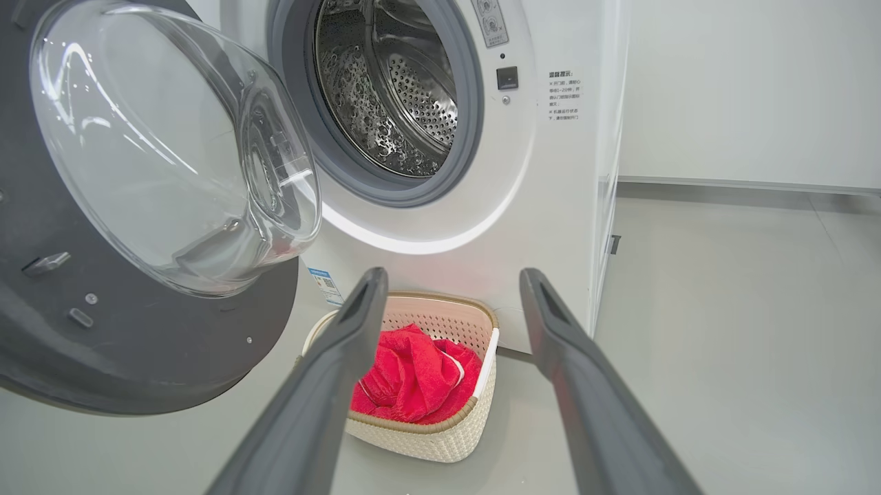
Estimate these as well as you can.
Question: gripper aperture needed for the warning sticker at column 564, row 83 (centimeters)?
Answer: 3.5

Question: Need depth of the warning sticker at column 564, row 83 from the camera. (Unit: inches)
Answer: 13.7

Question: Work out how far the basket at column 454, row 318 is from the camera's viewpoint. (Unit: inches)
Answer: 25.1

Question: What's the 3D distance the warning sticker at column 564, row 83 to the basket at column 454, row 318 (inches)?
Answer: 16.5

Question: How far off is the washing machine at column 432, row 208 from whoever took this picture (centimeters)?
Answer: 55.6

